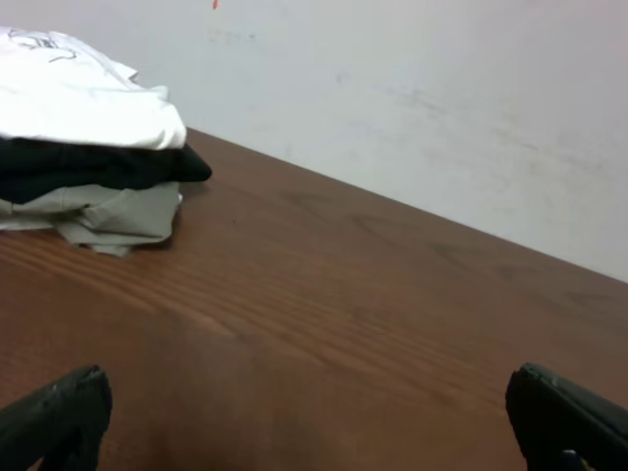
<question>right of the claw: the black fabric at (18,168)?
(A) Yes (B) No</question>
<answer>(B) No</answer>
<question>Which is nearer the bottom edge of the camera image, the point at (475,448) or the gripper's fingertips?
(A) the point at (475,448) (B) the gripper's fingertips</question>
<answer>(A) the point at (475,448)</answer>
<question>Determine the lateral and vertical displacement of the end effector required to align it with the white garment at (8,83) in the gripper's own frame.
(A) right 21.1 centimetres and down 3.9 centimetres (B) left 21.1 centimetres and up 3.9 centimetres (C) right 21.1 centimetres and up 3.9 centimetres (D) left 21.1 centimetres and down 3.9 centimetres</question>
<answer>(B) left 21.1 centimetres and up 3.9 centimetres</answer>
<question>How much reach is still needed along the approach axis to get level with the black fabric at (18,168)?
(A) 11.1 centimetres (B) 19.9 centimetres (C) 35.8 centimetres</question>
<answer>(B) 19.9 centimetres</answer>
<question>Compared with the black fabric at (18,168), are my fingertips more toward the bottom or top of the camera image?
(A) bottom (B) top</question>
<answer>(A) bottom</answer>
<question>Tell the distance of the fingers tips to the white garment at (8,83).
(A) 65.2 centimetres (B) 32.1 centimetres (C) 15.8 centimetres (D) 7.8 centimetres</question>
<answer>(B) 32.1 centimetres</answer>
